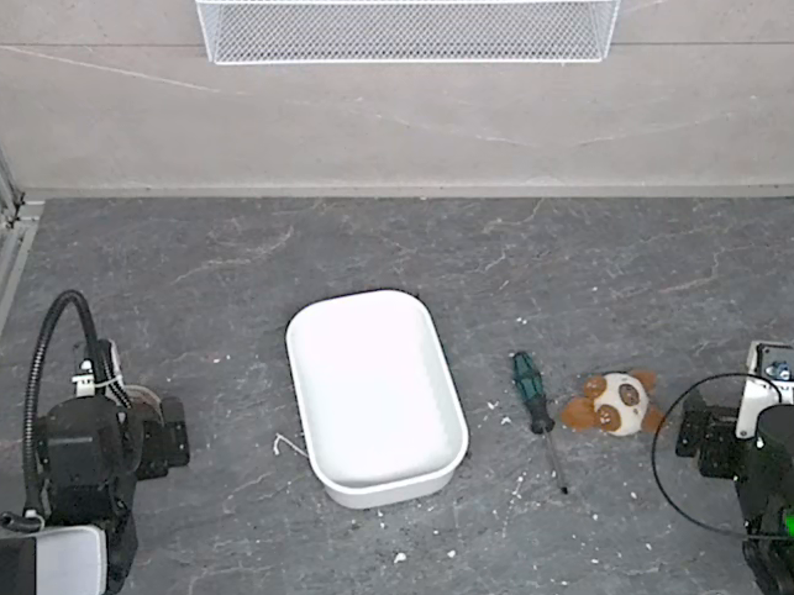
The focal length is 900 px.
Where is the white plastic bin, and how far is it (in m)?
(383, 414), 1.013 m
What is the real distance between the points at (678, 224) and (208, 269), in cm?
62.3
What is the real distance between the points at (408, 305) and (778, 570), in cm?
47.4
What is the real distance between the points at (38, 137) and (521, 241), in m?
0.650
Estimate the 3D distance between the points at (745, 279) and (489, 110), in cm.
39.1
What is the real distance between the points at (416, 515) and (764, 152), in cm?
69.9
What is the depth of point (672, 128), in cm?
119.0
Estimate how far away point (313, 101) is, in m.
1.153
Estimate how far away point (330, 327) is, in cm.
104.1
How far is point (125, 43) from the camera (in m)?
1.073
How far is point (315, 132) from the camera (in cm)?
118.0
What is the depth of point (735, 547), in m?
0.922
